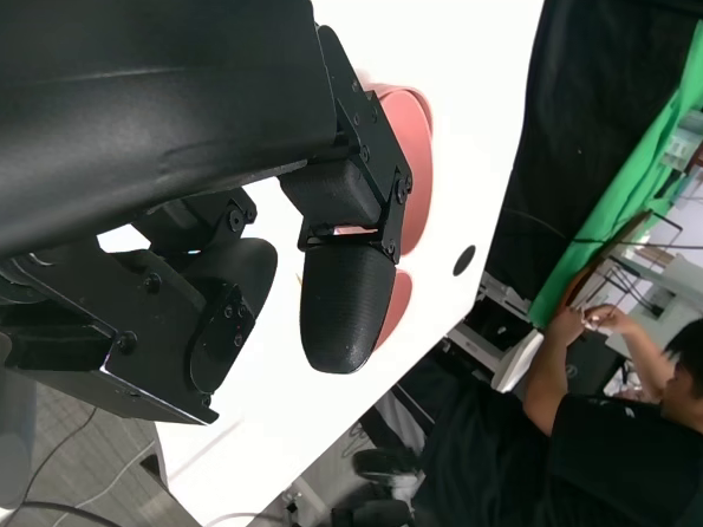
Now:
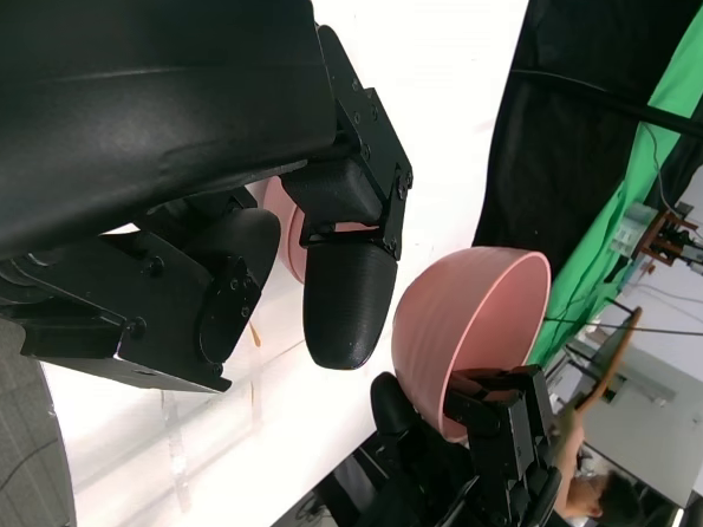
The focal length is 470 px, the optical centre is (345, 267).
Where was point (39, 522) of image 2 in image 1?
[125, 445]
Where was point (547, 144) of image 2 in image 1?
[592, 55]
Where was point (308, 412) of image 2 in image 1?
hidden
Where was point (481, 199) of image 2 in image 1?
[518, 125]
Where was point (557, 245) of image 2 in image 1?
[602, 163]
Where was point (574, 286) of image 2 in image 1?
[621, 205]
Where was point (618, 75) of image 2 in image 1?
out of view
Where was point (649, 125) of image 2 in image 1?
out of view
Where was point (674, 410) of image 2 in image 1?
out of view
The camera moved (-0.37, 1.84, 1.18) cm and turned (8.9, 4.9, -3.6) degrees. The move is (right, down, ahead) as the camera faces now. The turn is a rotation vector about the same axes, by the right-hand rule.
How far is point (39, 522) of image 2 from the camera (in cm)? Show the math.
In image 1: (125, 445)
Lens distortion: small
Corrected for the turn = (125, 445) rotated by (-8.9, -4.9, 3.6) degrees = (40, 528)
Disparity in y = 528 - 522 = 6 px, too small to triangulate
Depth ≈ 117.1 cm
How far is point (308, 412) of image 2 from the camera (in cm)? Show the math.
In image 1: hidden, so can't triangulate
Depth ≈ 59.3 cm
